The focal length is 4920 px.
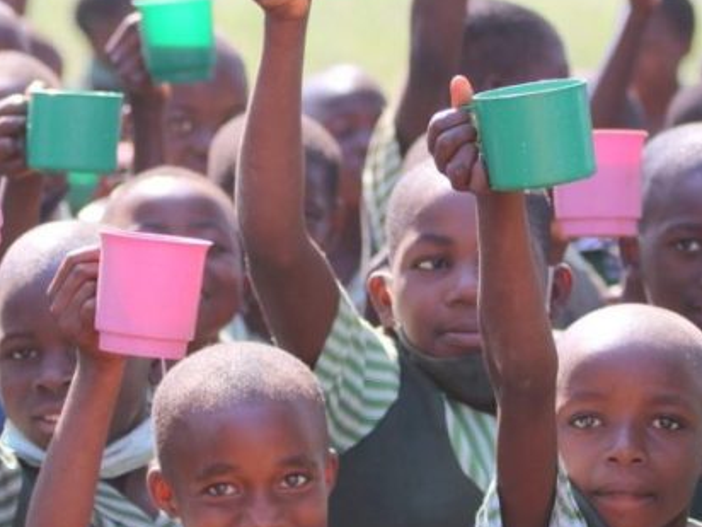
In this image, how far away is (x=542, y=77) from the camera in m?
12.2

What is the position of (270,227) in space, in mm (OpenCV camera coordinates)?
(-128, -56, 7749)

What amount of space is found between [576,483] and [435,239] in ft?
2.87

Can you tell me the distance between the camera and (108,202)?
10.1 meters

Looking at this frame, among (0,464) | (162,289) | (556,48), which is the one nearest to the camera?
(162,289)

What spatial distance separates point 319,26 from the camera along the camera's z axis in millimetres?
57961

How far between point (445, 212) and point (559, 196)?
604 mm

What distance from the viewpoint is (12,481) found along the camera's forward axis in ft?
27.2

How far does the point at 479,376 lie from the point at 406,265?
1.03ft

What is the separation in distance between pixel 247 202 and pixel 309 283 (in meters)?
0.24

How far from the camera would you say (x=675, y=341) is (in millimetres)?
7691

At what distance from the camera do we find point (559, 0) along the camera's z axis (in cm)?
6017

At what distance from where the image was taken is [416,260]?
8.48 metres

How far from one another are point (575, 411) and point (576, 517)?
0.32 meters

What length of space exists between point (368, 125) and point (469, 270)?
226 inches

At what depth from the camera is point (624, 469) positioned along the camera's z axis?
760cm

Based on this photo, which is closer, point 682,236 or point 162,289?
point 162,289

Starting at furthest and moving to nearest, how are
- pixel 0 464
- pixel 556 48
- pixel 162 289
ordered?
pixel 556 48 → pixel 0 464 → pixel 162 289

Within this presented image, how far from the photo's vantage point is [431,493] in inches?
327

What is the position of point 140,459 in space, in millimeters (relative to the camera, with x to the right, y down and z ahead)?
(-362, 337, 8443)

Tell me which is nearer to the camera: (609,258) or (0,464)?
(0,464)

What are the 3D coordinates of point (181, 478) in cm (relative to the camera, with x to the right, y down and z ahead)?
(-25, 32, 726)
